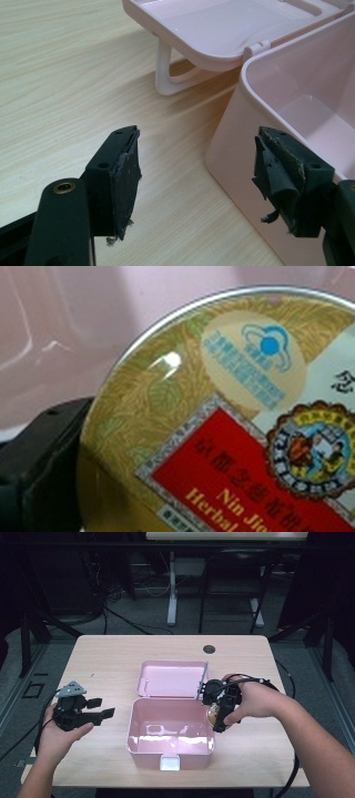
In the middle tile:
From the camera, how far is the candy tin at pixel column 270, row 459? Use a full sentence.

Along the camera's viewing axis, the candy tin at pixel column 270, row 459 is 6.9 cm out.

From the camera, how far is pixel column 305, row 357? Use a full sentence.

Along the camera's viewing axis, pixel column 305, row 357 is 6.5 cm out.

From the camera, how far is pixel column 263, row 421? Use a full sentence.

Along the camera's viewing axis, pixel column 263, row 421 is 6.8 cm out.

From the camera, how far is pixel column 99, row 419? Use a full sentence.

Along the camera's viewing axis, pixel column 99, row 419 is 7.4 cm out.

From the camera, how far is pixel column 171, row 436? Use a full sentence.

Along the camera's viewing axis, pixel column 171, row 436 is 7.1 cm out.

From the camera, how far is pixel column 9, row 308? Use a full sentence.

Along the camera's viewing axis, pixel column 9, row 308 is 23.8 cm out.

